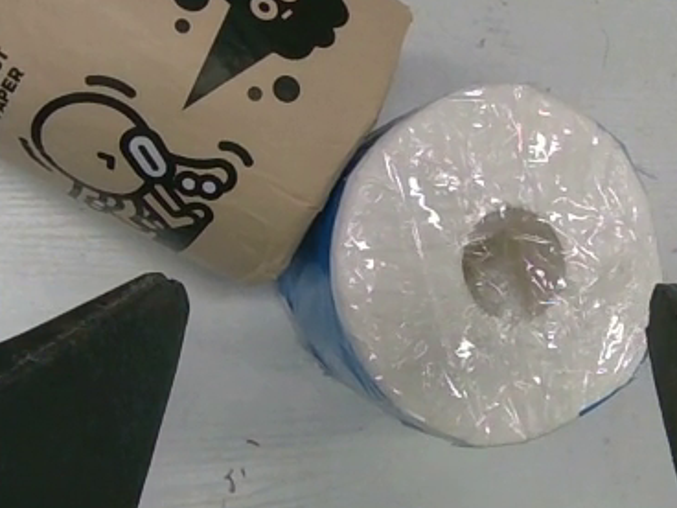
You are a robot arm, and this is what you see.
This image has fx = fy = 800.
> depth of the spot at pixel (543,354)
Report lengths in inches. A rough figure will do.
Approximately 9 inches.
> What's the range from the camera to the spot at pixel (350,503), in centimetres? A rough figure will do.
Somewhere near 33 centimetres.
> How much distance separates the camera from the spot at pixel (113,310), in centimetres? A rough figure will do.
It's 13 centimetres away.
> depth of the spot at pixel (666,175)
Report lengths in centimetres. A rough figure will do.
37 centimetres or so.
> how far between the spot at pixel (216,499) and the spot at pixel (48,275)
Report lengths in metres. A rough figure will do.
Estimated: 0.11 metres.
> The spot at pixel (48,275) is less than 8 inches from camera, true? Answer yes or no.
no
